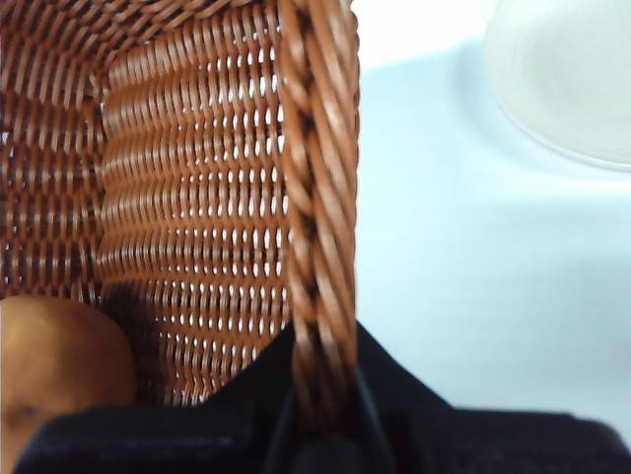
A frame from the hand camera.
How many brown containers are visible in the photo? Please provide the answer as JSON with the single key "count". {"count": 1}
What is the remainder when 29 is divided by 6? The remainder when 29 is divided by 6 is 5.
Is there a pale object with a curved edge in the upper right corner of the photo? Yes, a pale object with a curved edge is visible in the upper right corner.
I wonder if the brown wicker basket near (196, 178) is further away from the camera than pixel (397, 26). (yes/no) no
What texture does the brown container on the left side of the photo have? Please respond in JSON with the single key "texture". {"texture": "woven"}
